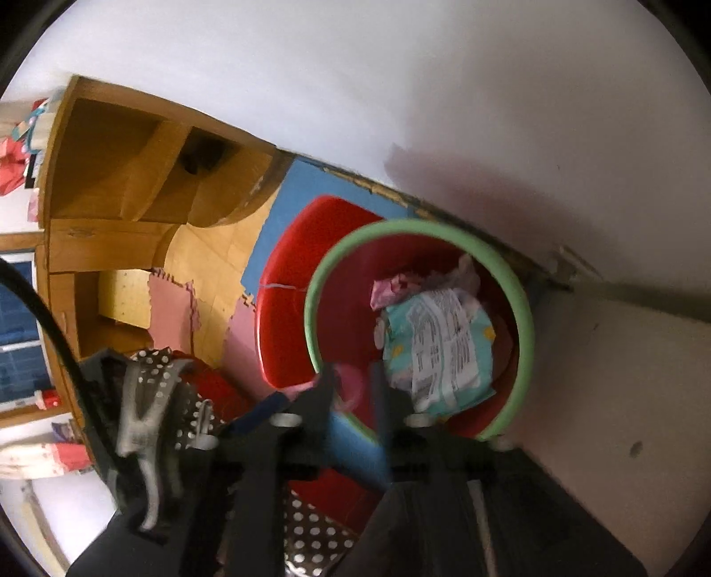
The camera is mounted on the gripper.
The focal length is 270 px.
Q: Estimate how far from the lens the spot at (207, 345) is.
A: 44.9 inches
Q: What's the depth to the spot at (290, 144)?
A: 23.3 inches
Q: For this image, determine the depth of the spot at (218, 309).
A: 42.4 inches
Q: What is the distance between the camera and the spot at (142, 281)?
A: 52.2 inches
